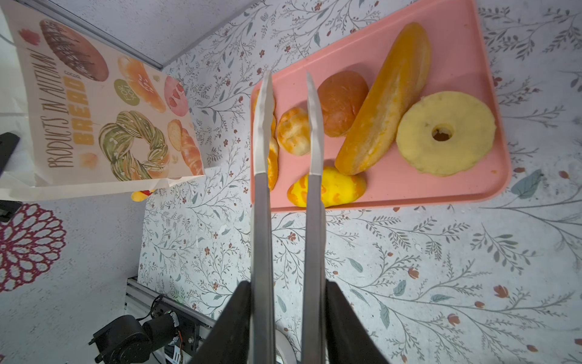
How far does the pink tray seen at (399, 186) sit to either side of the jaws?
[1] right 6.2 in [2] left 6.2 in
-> [1]
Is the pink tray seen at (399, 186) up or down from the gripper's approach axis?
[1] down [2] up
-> [1]
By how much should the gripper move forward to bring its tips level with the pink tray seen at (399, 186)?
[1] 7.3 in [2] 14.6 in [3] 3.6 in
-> [1]
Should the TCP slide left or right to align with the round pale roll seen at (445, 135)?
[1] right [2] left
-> [1]
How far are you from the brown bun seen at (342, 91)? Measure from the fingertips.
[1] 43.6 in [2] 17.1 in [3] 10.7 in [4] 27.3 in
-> [3]
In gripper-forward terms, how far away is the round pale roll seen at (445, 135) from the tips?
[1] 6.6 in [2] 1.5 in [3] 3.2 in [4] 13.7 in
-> [1]
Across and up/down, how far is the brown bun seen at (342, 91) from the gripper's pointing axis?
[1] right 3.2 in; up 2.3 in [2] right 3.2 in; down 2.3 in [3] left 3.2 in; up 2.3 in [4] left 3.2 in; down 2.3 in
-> [1]
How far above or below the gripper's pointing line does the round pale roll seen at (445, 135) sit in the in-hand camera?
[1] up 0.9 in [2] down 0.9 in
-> [1]
